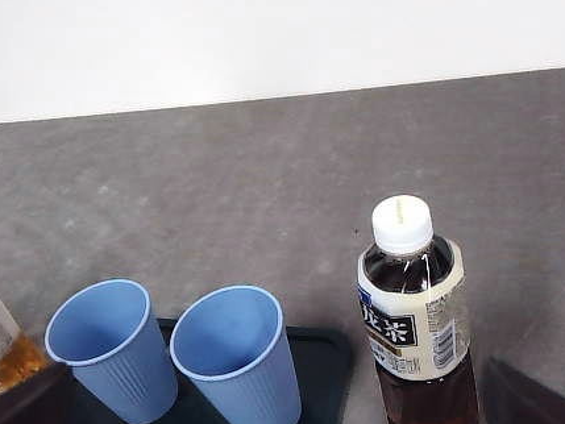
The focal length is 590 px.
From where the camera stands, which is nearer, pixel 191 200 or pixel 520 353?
pixel 520 353

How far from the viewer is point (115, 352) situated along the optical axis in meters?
0.426

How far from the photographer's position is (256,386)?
397 mm

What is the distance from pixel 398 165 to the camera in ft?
2.228

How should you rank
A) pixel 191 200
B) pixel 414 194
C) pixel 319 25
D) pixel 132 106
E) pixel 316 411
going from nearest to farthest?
pixel 316 411, pixel 414 194, pixel 191 200, pixel 319 25, pixel 132 106

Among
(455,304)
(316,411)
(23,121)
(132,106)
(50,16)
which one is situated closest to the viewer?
(455,304)

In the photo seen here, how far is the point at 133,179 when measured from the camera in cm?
79.2

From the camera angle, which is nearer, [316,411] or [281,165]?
[316,411]

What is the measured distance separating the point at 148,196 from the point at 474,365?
453mm

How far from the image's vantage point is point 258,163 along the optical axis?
0.750 m

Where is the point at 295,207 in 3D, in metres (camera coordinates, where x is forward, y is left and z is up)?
(0.667, -0.015, 0.005)

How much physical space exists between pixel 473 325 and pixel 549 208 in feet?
0.514

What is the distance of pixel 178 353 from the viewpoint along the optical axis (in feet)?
1.358

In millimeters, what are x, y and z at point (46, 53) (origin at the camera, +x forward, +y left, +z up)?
(907, 355, 239)

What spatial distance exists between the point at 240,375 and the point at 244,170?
39.7 centimetres

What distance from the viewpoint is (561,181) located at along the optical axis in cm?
59.4

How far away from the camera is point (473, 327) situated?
0.493m

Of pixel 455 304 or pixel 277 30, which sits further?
pixel 277 30

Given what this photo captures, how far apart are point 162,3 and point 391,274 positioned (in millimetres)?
623

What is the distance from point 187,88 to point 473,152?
43.5cm

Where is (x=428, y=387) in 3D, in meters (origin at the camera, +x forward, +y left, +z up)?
(0.365, -0.090, -0.109)

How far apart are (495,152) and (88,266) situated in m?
0.473

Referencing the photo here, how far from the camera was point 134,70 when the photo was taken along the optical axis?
2.927 ft
